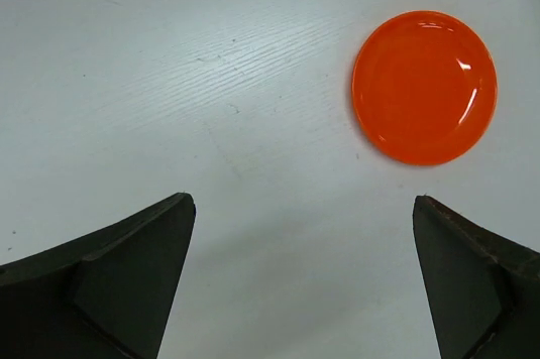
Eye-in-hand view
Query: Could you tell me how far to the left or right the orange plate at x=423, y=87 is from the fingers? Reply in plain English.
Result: It comes to 4.4 inches right.
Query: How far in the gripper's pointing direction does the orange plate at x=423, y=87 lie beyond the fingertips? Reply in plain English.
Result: Still 8.9 inches.
